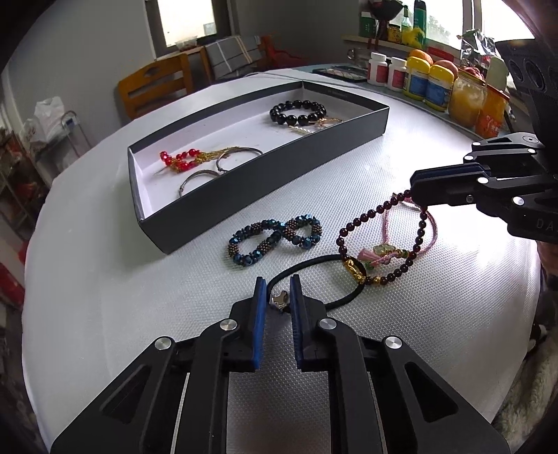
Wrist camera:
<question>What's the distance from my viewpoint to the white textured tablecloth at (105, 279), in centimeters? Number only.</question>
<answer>14.2</answer>
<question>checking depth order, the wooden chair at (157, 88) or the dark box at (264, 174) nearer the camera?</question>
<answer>dark box</answer>
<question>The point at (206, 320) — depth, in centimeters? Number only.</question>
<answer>12.1</answer>
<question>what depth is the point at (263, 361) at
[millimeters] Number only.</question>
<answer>104</answer>
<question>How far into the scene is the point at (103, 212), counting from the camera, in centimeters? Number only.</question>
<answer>19.9</answer>
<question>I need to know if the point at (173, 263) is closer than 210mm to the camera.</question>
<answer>yes</answer>
